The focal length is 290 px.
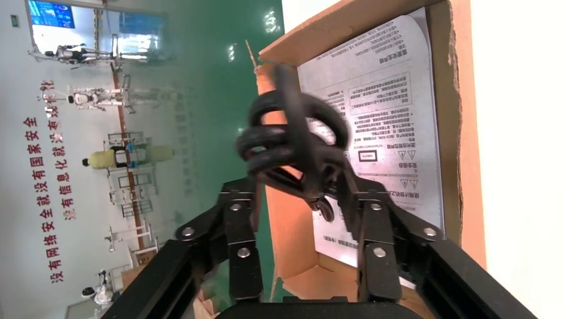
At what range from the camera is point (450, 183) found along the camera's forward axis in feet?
0.651

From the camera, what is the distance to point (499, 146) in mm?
175

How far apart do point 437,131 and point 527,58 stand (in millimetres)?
62

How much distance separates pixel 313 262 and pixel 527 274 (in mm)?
200

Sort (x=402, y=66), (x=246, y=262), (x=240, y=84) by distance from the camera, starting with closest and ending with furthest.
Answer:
(x=246, y=262)
(x=402, y=66)
(x=240, y=84)

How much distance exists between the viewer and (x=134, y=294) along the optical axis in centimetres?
8.0

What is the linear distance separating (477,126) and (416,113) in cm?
4.1

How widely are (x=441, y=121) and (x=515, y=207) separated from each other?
0.068 meters

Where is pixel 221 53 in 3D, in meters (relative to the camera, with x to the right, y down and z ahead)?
(-0.101, -0.180, 0.473)

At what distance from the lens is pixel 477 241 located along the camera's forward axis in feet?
0.620

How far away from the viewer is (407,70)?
21.1 cm

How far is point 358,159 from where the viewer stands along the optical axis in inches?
10.31

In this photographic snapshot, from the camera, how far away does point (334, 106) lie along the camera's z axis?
275 millimetres

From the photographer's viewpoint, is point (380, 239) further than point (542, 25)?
No

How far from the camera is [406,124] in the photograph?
0.719 feet

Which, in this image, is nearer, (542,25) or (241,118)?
(542,25)

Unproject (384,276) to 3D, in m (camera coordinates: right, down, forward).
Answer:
(0.030, 0.033, 0.084)

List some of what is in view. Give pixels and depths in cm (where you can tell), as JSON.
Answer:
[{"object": "printed sheet", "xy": [379, 113], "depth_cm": 23.6}, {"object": "black coiled cable", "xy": [292, 143]}]
